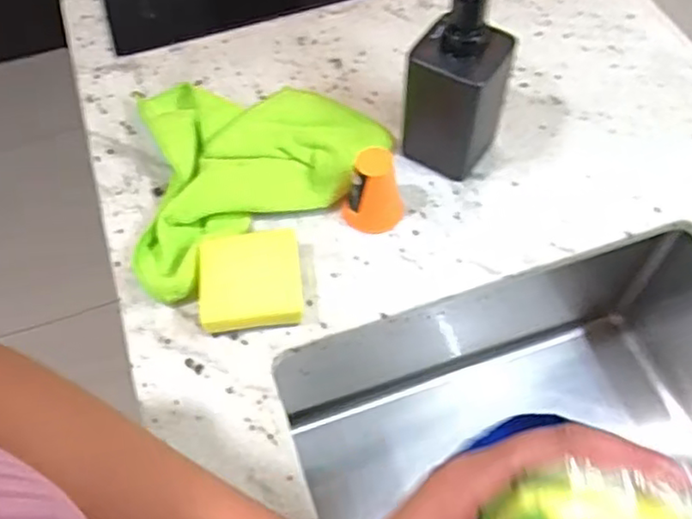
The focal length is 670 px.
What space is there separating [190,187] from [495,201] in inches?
10.46

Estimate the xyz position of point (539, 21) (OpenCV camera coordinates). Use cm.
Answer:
(20.9, -25.7, 72.2)

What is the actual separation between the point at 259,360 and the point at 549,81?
0.40 meters

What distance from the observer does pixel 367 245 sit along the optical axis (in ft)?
1.85

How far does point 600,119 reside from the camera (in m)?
0.63

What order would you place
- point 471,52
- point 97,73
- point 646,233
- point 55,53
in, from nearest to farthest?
point 471,52 → point 646,233 → point 97,73 → point 55,53

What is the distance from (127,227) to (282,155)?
15.2 centimetres

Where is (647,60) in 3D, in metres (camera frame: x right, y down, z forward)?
(0.300, -0.198, 0.669)

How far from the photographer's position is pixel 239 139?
0.61m

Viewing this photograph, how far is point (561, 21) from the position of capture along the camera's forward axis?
0.71 metres

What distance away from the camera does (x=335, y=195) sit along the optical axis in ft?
1.87

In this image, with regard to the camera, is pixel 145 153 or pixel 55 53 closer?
pixel 145 153

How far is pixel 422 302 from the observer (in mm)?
540

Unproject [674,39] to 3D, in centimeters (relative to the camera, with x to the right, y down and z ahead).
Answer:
(33.8, -22.7, 69.3)

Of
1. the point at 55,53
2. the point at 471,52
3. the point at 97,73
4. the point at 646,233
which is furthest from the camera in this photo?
the point at 55,53

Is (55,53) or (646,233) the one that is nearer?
(646,233)

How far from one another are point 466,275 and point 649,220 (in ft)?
0.55

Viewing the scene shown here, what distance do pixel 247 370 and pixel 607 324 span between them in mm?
443

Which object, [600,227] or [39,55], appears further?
[39,55]

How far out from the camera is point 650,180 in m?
0.59

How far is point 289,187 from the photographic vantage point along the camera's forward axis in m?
0.58

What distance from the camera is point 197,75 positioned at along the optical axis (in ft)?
2.25

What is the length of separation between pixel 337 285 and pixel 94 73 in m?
0.37
